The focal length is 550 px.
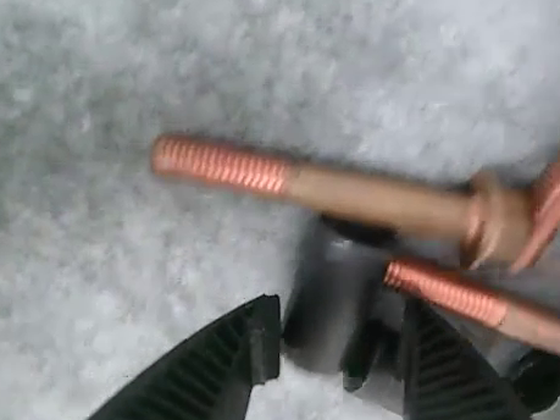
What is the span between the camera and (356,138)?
11.1cm

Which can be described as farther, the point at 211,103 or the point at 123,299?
the point at 123,299

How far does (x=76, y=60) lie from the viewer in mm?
109

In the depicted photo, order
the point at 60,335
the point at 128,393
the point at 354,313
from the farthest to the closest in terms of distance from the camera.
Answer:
the point at 60,335 → the point at 354,313 → the point at 128,393

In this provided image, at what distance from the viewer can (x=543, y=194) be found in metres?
0.108

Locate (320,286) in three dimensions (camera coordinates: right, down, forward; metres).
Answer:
(0.008, 0.016, 0.113)

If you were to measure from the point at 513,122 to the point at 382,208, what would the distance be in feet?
0.102

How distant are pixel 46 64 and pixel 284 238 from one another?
58 millimetres

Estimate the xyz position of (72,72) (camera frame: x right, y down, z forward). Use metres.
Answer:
(-0.040, -0.026, 0.110)

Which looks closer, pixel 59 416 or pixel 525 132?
pixel 525 132

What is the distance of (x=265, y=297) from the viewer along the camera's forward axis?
12.2 cm

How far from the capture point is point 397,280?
0.114 metres

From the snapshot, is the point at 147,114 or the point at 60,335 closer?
the point at 147,114

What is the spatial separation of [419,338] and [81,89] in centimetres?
8.2

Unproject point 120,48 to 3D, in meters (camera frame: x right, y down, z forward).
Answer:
(-0.030, -0.031, 0.107)

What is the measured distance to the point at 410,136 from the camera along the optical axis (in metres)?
0.110

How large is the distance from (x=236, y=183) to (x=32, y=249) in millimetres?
53

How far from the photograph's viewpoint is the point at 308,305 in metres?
0.116

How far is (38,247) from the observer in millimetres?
127

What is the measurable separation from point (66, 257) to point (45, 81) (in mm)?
39

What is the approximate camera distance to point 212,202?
4.70 inches

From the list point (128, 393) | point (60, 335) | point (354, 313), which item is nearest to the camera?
point (128, 393)

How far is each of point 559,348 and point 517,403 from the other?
3.4 cm
